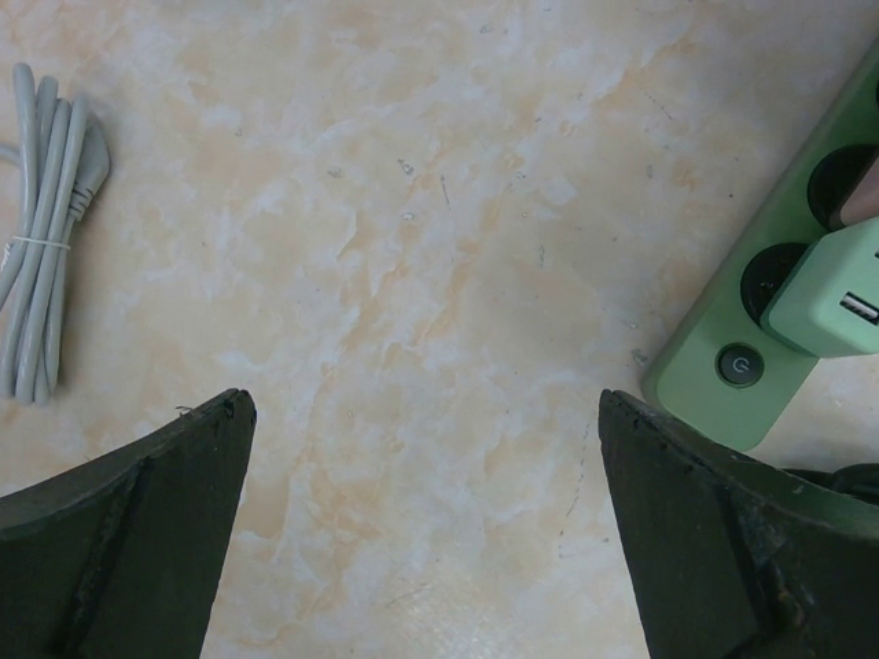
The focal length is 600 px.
direction to move the green power strip to reach the green adapter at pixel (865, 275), left or right: right
Sliding the green adapter over to the green power strip would move it in the image in this vertical direction: down.
